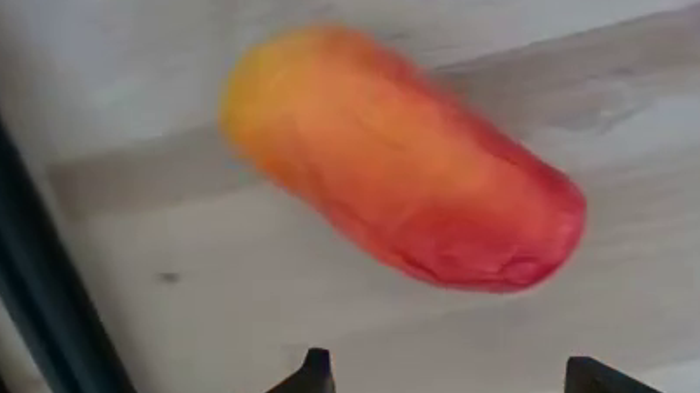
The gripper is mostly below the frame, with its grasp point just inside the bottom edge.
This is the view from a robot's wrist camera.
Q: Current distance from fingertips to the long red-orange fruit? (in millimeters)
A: around 65mm
